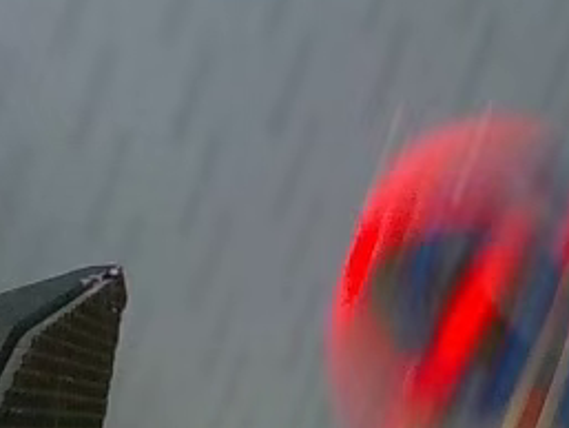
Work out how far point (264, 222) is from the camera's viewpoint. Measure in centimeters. 25.0
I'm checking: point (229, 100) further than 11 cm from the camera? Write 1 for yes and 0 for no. 1
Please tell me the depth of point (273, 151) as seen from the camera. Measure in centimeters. 23.9
